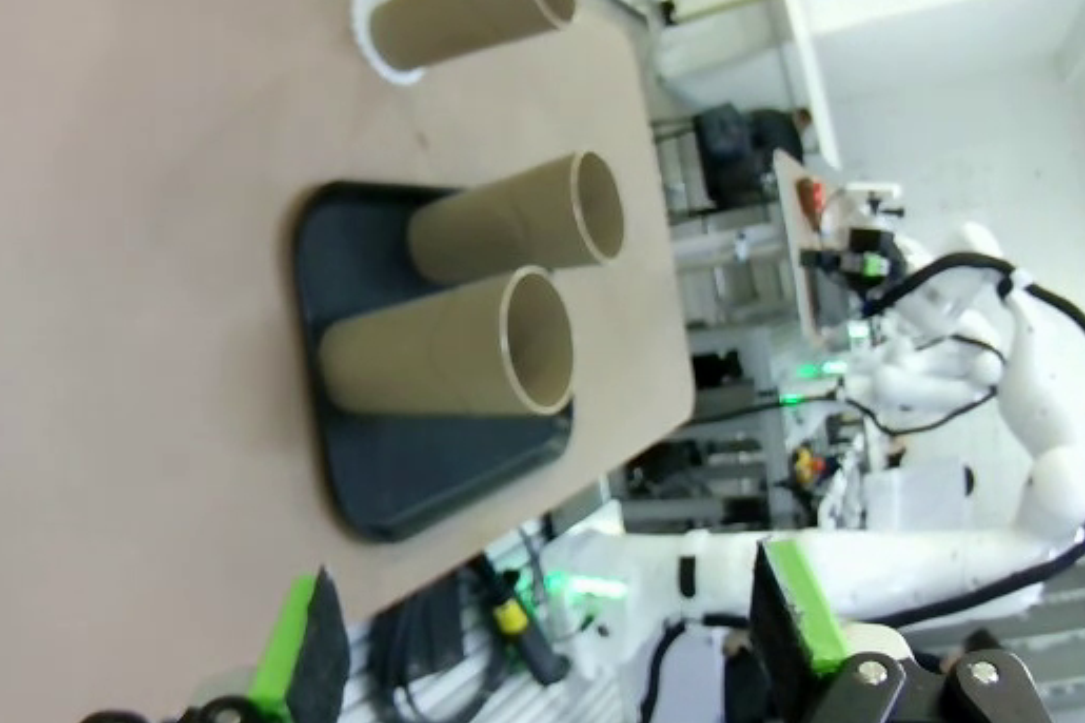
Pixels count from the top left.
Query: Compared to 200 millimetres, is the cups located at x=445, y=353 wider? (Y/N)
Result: N.
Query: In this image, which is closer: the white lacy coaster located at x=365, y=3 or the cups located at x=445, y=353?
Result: The cups.
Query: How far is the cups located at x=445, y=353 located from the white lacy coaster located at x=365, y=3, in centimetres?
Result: 33.9 centimetres.
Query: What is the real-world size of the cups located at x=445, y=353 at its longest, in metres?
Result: 0.167 metres.
